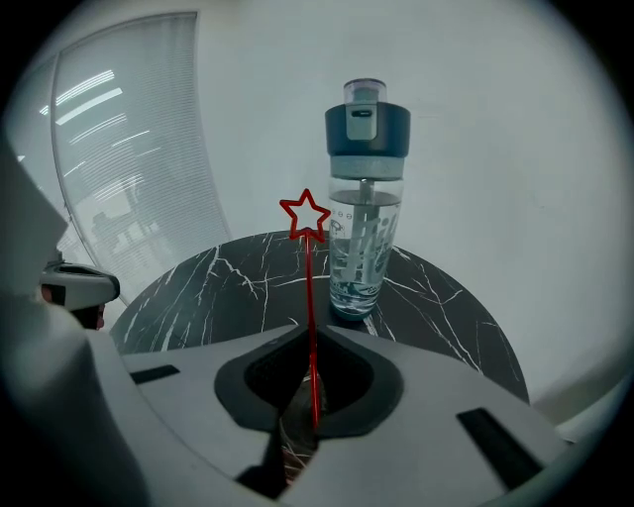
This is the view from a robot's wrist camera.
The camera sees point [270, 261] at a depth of 34.0 centimetres.
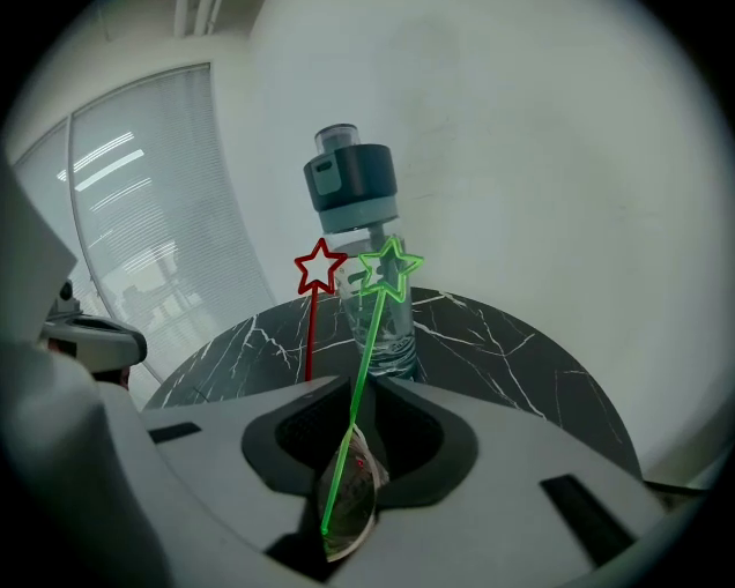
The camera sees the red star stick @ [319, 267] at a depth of 76.9 centimetres.
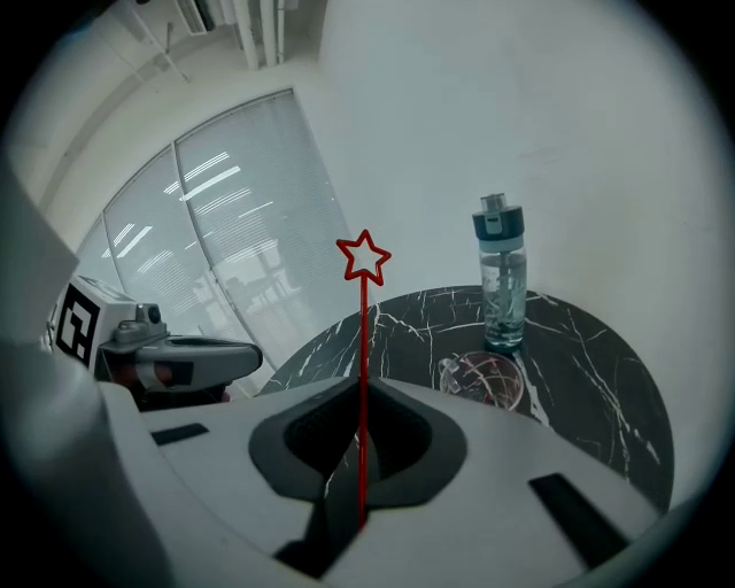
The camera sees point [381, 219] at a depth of 95.9 centimetres.
